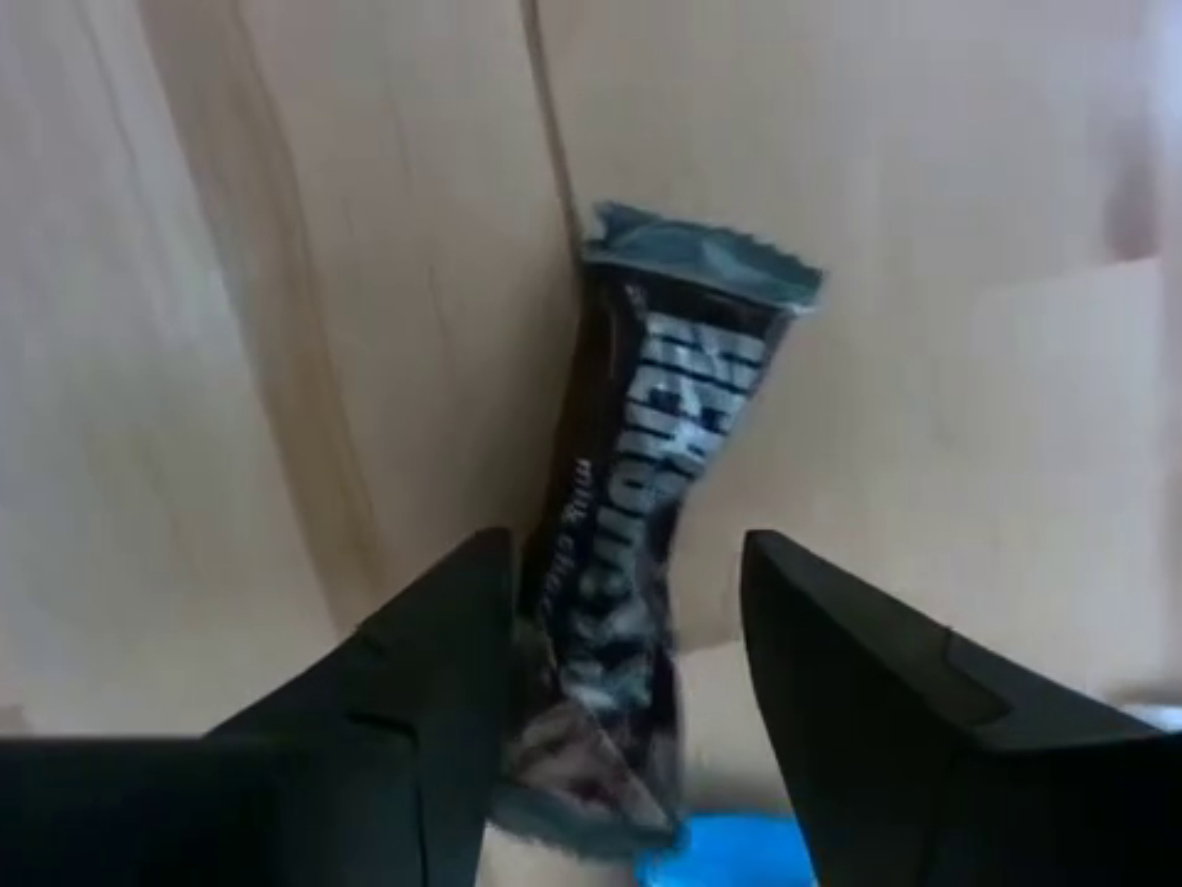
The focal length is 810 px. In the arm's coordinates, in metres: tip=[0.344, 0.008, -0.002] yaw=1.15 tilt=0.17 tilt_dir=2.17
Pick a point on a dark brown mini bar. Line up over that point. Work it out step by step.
Dark brown mini bar: pixel (643, 503)
Where the gripper would land: (649, 577)
Offset right in the image ~ -0.003 m
Offset up in the image ~ 0.013 m
Image right, in the arm's axes = (cos(yaw), sin(yaw)) = (cos(1.15), sin(1.15)) = (0.408, 0.913)
Image up, in the arm's axes = (-sin(yaw), cos(yaw)) = (-0.913, 0.408)
Move = offset right * image right + offset up * image up = -0.003 * (0.408, 0.913) + 0.013 * (-0.913, 0.408) = (-0.013, 0.003) m
New position = tip + move = (0.344, 0.008) + (-0.013, 0.003) = (0.331, 0.011) m
Distance to move = sqrt((-0.013)**2 + 0.003**2) = 0.013 m
Lined up already (within 0.02 m)? 0.013 < 0.02, so yes
